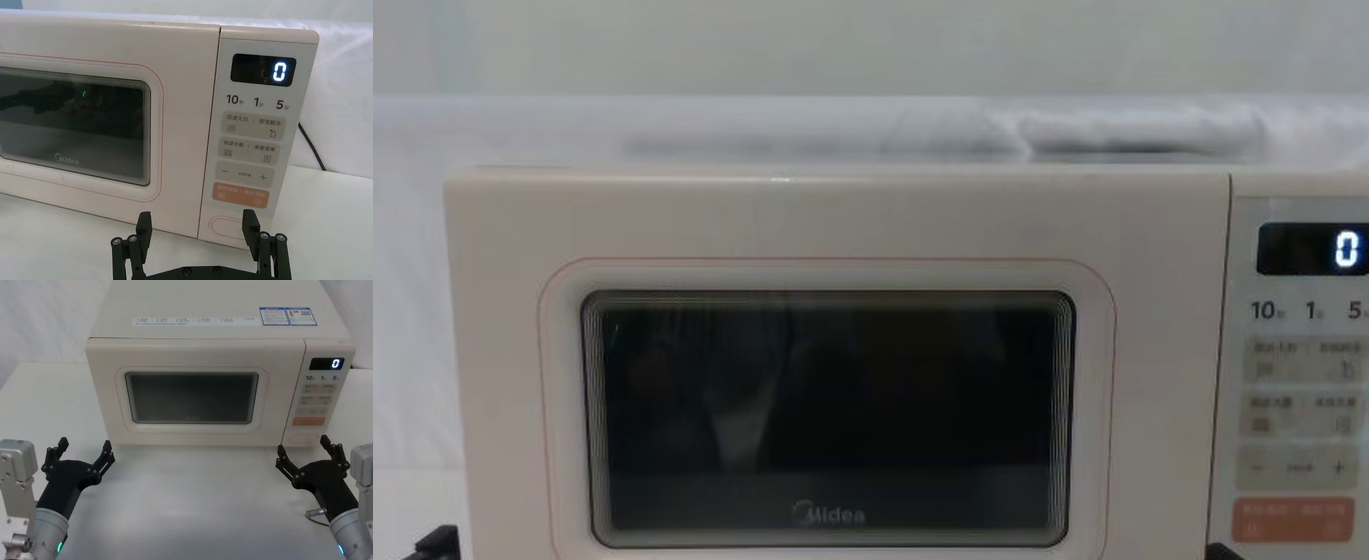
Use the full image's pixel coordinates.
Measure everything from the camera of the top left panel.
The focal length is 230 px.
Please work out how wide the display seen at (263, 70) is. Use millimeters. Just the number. 24
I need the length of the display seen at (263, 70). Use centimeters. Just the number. 5.3
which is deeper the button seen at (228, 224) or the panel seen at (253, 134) button
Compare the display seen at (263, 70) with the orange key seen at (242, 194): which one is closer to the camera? display
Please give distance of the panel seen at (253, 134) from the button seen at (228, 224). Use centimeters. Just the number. 11.3
